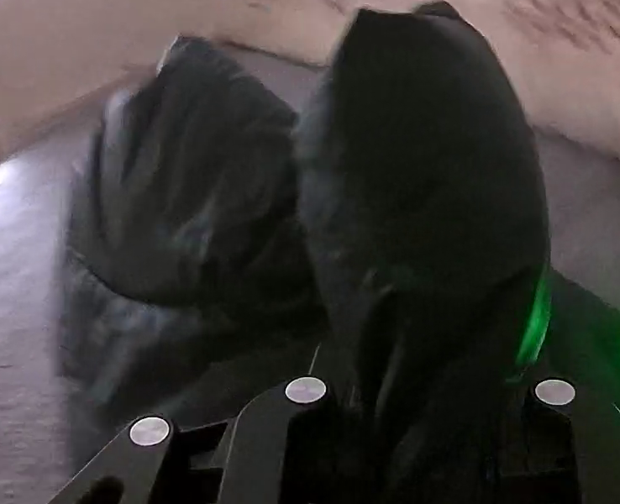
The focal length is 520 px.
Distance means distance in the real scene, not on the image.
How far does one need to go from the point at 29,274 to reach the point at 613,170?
2.616ft

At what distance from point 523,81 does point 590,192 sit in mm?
172

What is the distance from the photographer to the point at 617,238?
0.354 metres

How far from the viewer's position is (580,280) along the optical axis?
339 mm

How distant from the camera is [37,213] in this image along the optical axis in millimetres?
951

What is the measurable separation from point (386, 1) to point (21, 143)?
5.175 ft

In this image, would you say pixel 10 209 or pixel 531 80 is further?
pixel 10 209

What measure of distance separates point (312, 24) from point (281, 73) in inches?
5.83

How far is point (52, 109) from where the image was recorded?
1.784 meters

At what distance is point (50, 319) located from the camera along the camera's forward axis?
57.9 centimetres

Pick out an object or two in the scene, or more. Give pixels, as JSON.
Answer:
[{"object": "black jacket", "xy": [204, 170]}]

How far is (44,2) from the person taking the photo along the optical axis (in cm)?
161.5

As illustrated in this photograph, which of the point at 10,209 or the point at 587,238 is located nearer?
the point at 587,238

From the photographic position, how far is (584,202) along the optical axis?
1.331ft

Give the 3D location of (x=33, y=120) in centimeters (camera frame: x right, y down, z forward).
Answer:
(-112.1, -45.2, 176.9)

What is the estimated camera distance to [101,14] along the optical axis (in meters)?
1.711

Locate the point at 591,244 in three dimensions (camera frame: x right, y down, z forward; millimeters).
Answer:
(220, -1, 361)

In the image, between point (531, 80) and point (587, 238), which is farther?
point (531, 80)
